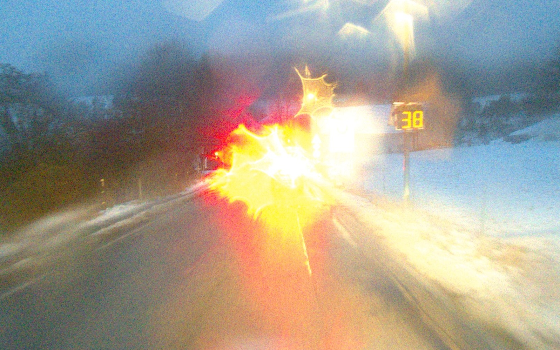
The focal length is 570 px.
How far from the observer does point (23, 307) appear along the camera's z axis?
22.4 feet

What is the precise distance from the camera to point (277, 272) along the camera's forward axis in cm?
792

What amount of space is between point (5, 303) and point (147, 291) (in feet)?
5.74

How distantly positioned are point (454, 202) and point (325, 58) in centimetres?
1082

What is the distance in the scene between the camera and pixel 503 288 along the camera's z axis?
22.4ft

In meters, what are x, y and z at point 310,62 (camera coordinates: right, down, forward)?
(1.56, -5.42, 28.39)

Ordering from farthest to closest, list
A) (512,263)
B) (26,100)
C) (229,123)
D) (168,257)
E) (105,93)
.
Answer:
(229,123) → (105,93) → (26,100) → (168,257) → (512,263)

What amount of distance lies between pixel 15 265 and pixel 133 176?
16.1 metres

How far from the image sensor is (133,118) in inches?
1108

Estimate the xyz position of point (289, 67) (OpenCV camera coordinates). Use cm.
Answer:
(46, -515, 2842)

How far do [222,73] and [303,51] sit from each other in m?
52.1

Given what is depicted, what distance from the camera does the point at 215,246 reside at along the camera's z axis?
10.6 metres

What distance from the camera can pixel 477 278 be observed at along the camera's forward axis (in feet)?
23.4

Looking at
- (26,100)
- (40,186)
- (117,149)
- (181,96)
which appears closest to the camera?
(26,100)

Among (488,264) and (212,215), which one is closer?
(488,264)

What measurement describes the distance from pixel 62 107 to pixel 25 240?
3746 millimetres

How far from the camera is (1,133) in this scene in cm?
1760

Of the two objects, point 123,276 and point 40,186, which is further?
point 40,186

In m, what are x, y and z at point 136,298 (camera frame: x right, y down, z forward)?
(-1.69, 1.39, 6.77)

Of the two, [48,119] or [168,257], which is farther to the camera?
[48,119]

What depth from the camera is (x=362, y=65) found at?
92.5 ft

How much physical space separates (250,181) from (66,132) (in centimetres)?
1107

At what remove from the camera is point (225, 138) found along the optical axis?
49316 millimetres
